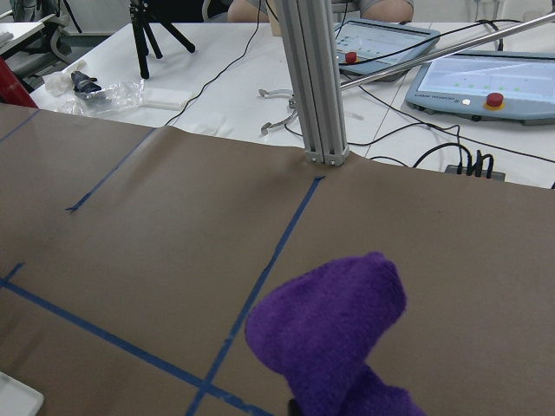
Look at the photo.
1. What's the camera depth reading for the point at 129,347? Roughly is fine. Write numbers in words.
Fifty centimetres
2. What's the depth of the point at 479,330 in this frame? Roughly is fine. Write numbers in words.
Forty-three centimetres
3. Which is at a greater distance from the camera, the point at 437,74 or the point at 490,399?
The point at 437,74
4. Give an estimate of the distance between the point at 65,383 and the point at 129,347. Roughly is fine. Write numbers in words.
Eight centimetres
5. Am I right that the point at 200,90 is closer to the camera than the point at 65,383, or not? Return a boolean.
False
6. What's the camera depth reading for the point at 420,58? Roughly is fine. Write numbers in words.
Ninety-three centimetres
